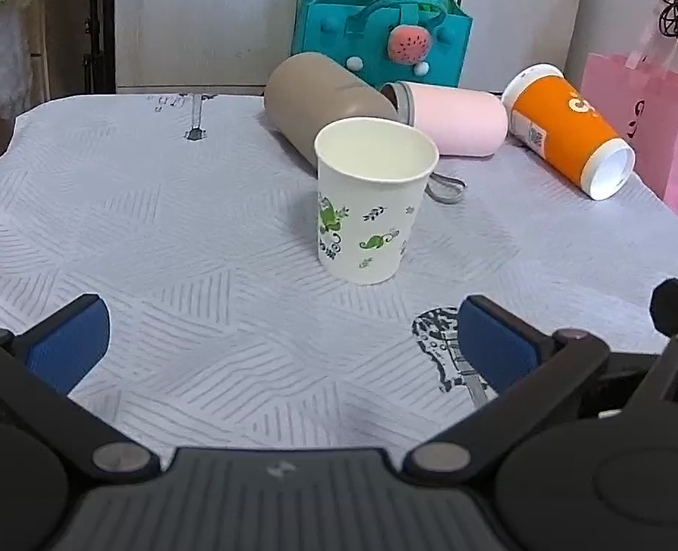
Prompt: When you look at this picture and think about how far things are from the camera, which would you say is nearer, the point at 184,302 or the point at 314,193?
Response: the point at 184,302

Prompt: From the camera, how far is the point at 340,304?
Response: 304 millimeters

Prompt: More than 50 millimeters between the camera and the point at 25,374? Yes or no?
Response: yes

Prompt: Depth order question: does the point at 112,39 come after the point at 232,339 going away from the camera? Yes or no?
Response: yes

Prompt: If you measured straight from the point at 314,193 to the point at 232,339 with a ruler, what would you get?
Response: 155 millimeters

